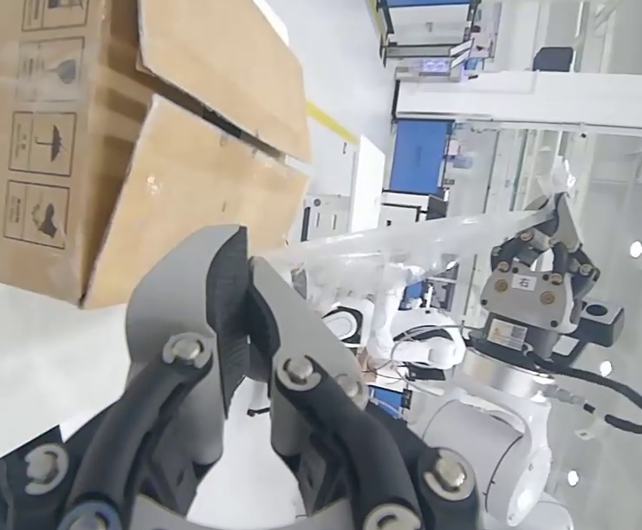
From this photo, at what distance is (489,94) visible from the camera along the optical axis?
600.3 centimetres

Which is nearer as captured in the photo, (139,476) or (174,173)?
(139,476)

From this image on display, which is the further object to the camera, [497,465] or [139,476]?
[497,465]

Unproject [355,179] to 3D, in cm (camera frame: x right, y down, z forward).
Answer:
(14.8, -36.8, 185.3)

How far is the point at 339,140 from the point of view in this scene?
4.234 m

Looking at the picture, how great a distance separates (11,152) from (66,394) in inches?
11.65

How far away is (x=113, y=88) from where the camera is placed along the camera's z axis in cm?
20.0

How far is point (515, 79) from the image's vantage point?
19.058ft

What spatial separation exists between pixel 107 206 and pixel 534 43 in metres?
6.784

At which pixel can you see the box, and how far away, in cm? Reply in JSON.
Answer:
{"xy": [211, 35], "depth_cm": 25.4}

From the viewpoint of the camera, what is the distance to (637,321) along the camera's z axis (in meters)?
6.033

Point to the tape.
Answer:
[412,232]

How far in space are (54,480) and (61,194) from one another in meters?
0.176

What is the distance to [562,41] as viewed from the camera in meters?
5.610

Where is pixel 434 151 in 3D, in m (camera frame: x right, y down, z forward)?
(1.721, -1.749, 6.776)

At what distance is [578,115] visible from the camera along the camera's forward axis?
5513 millimetres

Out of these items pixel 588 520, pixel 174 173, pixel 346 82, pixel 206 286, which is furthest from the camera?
pixel 588 520

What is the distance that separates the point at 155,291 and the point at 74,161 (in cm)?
14.1

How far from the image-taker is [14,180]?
7.95 inches
